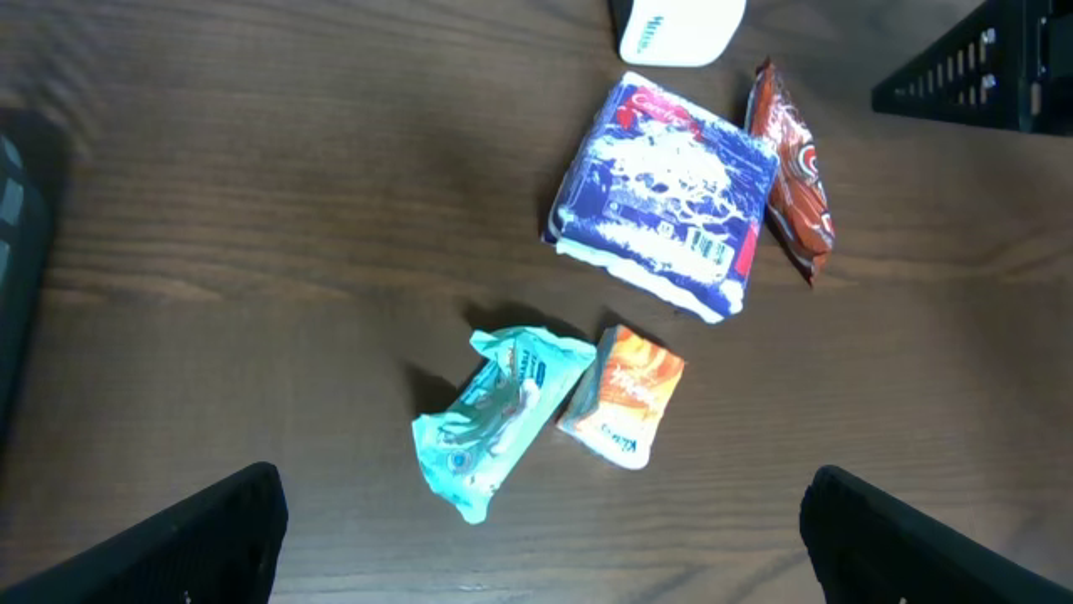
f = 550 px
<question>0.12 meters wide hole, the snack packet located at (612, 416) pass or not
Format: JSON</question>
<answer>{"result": true}</answer>
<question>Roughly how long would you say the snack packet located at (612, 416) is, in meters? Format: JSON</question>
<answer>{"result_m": 0.075}</answer>
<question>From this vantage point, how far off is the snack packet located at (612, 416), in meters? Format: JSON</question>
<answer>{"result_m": 0.318}</answer>
